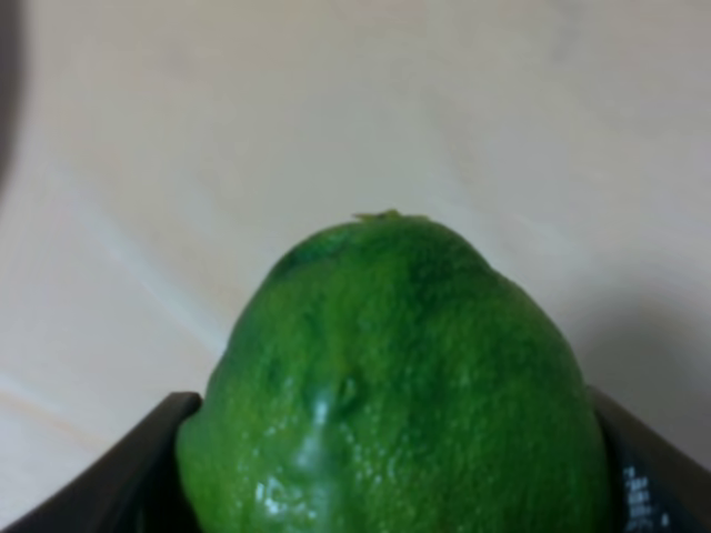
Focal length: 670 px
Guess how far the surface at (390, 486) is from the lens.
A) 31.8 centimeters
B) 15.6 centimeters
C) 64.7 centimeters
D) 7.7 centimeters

D)

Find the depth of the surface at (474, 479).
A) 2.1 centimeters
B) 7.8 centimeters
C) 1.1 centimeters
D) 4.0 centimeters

B)

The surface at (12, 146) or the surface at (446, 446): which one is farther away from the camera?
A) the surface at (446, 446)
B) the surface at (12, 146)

B)

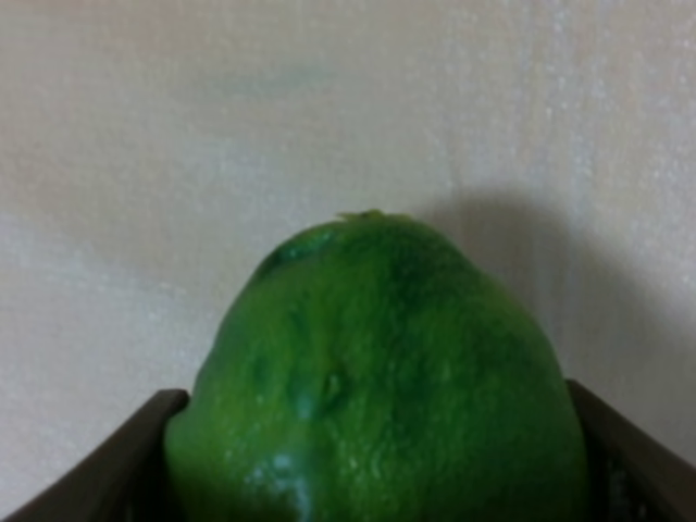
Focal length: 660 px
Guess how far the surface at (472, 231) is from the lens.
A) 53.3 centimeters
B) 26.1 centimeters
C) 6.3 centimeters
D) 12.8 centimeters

D)

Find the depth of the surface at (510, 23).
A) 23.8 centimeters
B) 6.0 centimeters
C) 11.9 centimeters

C)

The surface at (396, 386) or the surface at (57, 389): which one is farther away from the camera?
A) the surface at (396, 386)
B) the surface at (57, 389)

B)

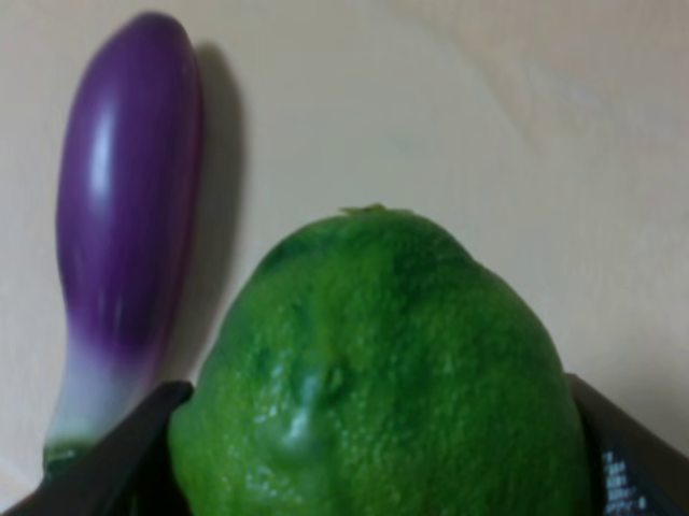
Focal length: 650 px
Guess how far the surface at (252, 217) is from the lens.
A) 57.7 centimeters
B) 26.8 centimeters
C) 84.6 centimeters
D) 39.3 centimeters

B)

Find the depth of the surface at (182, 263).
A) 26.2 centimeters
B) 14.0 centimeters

A)

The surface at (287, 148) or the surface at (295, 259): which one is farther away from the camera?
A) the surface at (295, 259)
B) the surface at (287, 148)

B)

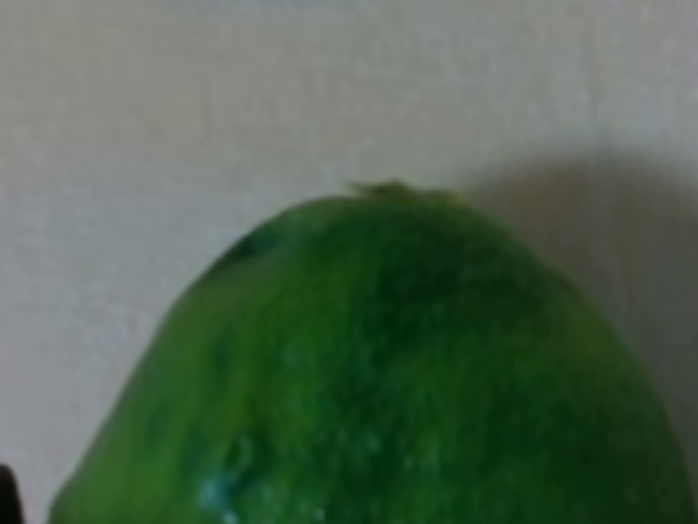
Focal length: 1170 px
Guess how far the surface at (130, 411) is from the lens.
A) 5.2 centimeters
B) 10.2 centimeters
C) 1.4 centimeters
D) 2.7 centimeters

B)

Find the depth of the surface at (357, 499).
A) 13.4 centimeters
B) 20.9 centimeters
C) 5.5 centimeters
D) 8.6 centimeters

D)

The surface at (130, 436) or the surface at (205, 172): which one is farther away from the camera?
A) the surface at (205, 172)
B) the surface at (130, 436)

A)

